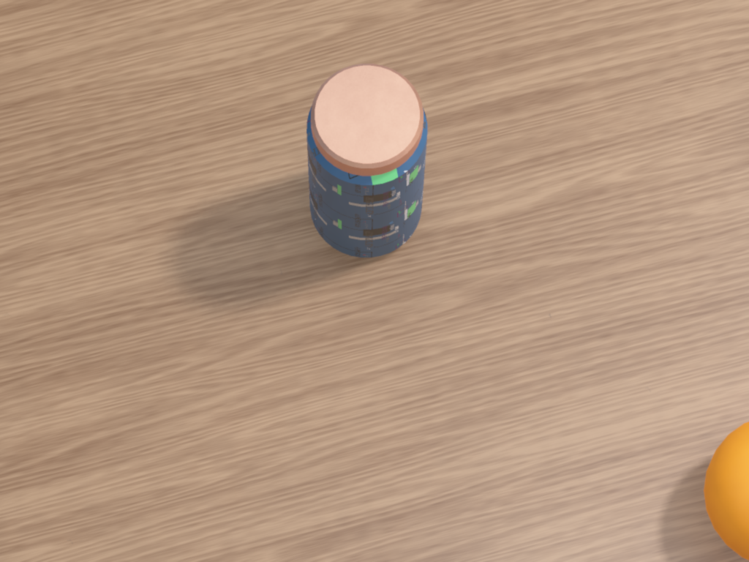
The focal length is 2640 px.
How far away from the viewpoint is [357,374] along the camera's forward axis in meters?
1.474

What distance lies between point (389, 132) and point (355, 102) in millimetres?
24

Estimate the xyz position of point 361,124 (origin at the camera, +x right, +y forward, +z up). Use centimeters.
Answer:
(-0.7, 136.5, 8.1)

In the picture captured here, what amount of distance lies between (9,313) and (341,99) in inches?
9.70

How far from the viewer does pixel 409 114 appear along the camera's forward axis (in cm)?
136.7

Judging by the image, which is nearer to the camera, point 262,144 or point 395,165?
point 395,165

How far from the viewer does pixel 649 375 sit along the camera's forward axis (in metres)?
1.475

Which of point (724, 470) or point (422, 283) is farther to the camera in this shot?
point (422, 283)

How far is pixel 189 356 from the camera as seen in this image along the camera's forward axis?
147.6 centimetres

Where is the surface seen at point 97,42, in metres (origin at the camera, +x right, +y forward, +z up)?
(-0.161, 1.535, 0.138)

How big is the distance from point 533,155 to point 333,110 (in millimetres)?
186

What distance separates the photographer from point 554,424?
1466mm

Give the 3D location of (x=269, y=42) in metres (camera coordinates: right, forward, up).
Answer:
(-0.061, 1.536, 0.138)

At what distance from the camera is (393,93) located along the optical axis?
137.1 centimetres

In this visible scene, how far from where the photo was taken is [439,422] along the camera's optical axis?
1.466 metres

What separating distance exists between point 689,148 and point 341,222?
8.56 inches

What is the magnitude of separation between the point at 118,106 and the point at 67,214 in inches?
2.81

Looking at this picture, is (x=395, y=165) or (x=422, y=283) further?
(x=422, y=283)

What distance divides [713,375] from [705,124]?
150mm

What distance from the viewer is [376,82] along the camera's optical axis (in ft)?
4.503

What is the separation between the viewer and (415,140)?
136.4 centimetres
